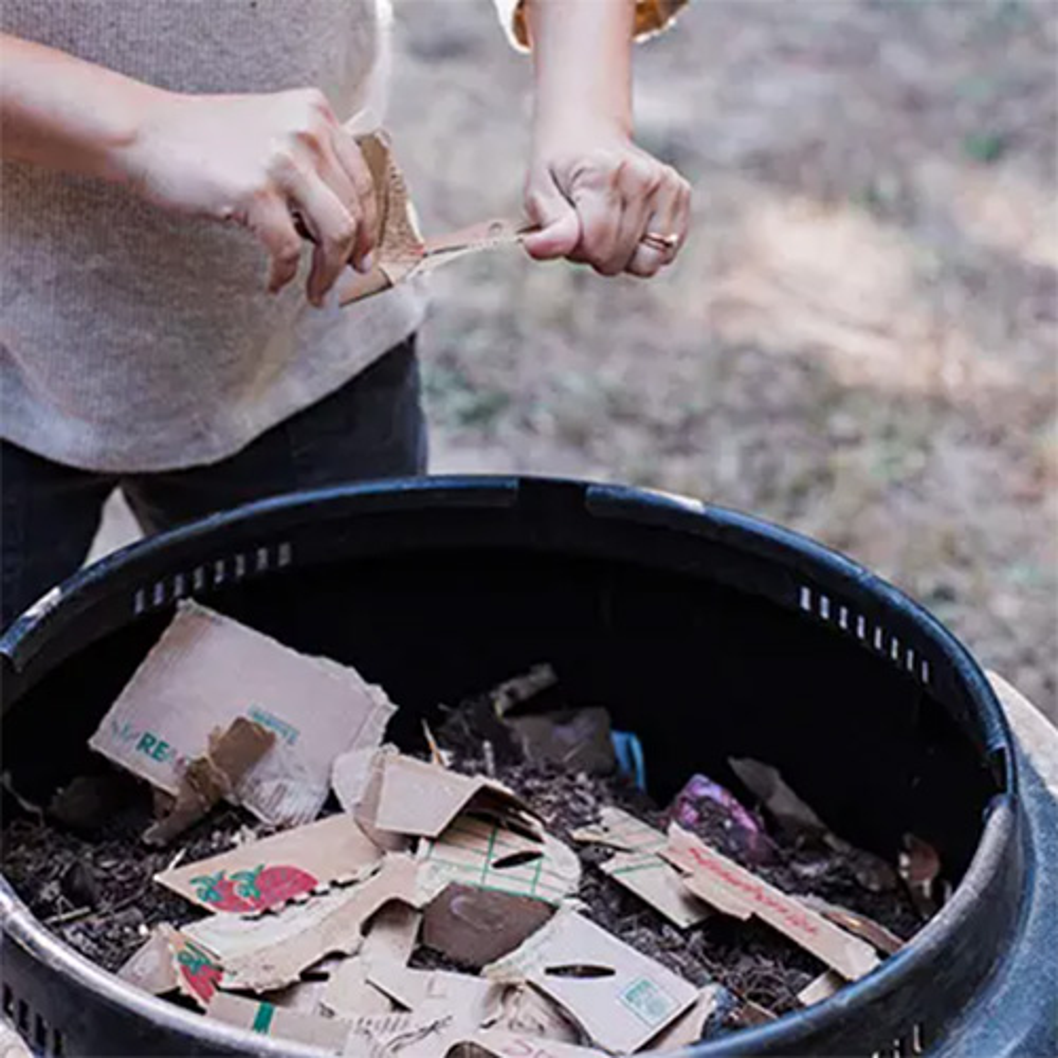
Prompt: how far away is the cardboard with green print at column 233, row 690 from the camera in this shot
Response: About 2.06 metres.

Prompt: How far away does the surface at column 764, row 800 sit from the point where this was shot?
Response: About 2.15 metres.

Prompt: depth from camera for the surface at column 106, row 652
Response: About 2.09 metres.

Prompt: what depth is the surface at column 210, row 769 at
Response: About 2.01 metres.

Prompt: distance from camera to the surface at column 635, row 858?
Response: About 1.97 metres.

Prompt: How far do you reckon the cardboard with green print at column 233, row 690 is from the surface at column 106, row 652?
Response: About 0.10 metres.

